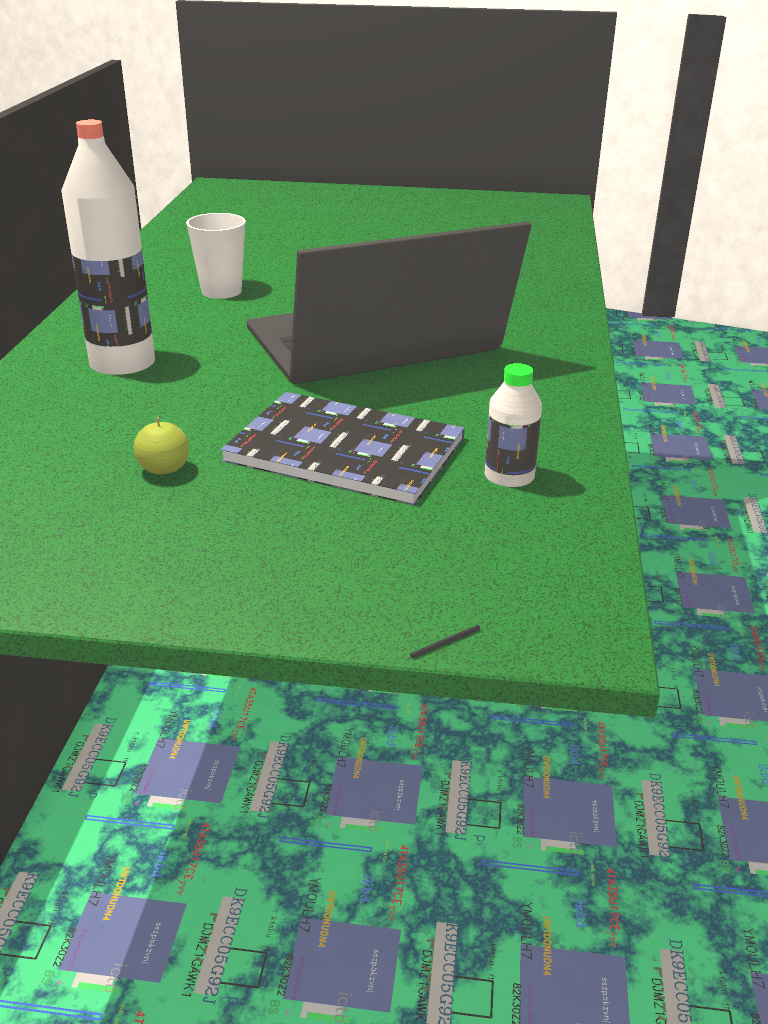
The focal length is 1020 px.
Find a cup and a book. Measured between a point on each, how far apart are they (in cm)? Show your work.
Cup: pixel (218, 252), depth: about 154.2 cm
Book: pixel (346, 447), depth: about 116.5 cm
Gap across the image: about 38.0 cm
Depth gap = 154.2 - 116.5 = 37.7 cm
Total distance = sqrt(gap across the image^2 + depth gap^2) = sqrt(38.0^2 + 37.7^2) = 53.5 cm
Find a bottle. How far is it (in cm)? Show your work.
Position in the image: (513, 429)
Opposite edges: (509, 486), (518, 364)
Apparent size = sqrt((518 - 509)^2 + (486 - 364)^2) = 122 px
Real size: about 13.5 cm
Depth = focal length * real size / apparent size = 1020 * 13.5 / 122 = 112.9 cm
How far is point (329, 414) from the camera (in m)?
1.233
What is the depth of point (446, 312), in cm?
134.7
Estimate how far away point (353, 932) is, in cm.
172.7
